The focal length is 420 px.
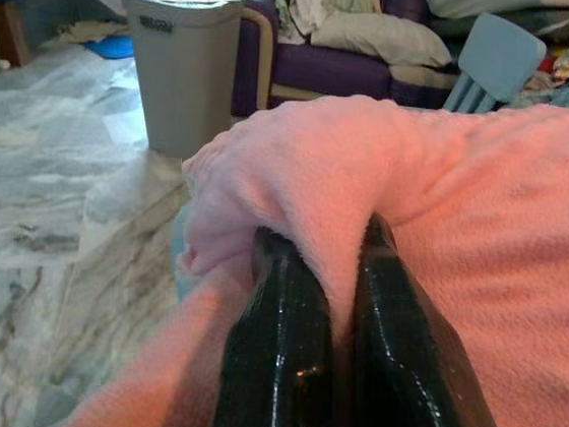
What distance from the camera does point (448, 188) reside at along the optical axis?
0.109m

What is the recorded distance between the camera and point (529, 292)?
8.7cm

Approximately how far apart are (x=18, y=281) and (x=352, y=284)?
1.177 meters

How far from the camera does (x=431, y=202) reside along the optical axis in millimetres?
106

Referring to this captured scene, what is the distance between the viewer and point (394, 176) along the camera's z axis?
95 millimetres

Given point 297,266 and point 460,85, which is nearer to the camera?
point 297,266

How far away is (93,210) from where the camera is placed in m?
1.239

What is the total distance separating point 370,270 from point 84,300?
1080 millimetres

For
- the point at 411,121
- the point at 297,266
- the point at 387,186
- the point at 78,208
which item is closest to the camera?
the point at 297,266

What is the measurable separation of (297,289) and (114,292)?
1071 mm

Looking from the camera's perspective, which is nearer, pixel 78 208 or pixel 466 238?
pixel 466 238

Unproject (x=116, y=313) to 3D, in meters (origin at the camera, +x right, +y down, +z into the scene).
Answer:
(-0.398, 0.237, 0.990)

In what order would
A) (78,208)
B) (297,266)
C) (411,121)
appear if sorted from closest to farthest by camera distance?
1. (297,266)
2. (411,121)
3. (78,208)

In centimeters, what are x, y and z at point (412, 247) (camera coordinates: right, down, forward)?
(3.2, 0.9, 10.2)

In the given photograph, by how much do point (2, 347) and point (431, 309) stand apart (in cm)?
108.3

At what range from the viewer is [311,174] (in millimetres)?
78

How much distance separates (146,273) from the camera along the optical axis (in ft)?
3.560

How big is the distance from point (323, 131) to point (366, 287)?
0.039 m

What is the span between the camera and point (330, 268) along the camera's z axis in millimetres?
68

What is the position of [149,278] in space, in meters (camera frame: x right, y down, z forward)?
(-0.348, 0.167, 1.078)

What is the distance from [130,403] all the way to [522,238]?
90 mm

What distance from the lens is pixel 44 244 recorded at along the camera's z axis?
3.679ft

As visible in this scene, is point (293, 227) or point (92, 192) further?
point (92, 192)
